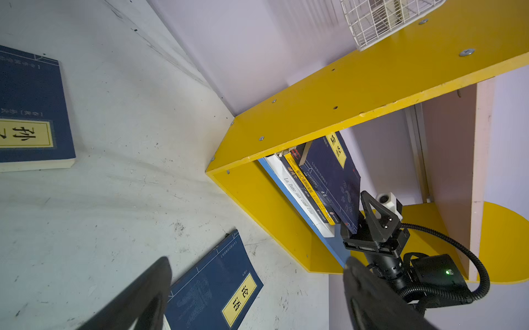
To put the navy book at <43, 134> dead centre, is aiming the camera a bit more to the right the correct fix? No
If someone at the camera is told to take the rightmost of the two, which do they pick, the navy book at <43, 134> or the yellow book at <287, 156>? The yellow book
